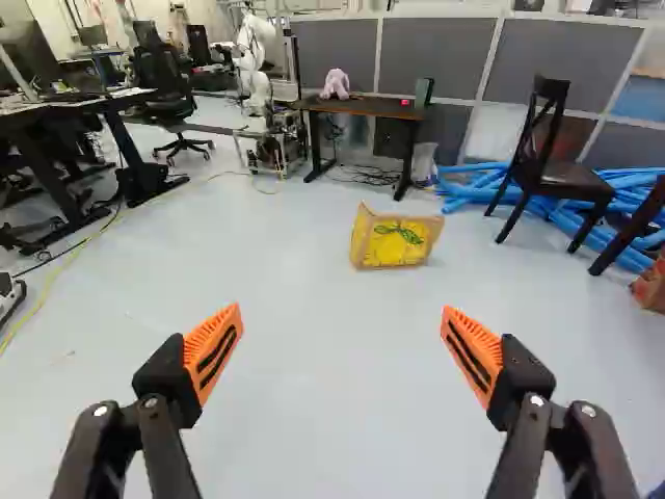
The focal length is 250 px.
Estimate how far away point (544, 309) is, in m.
1.211
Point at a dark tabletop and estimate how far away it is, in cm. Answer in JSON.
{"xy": [358, 108], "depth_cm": 176.9}
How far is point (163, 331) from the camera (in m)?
1.120
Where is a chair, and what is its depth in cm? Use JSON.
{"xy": [556, 178], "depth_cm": 133.2}
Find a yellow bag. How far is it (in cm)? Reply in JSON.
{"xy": [394, 240], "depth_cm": 138.0}
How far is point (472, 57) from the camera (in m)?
1.771
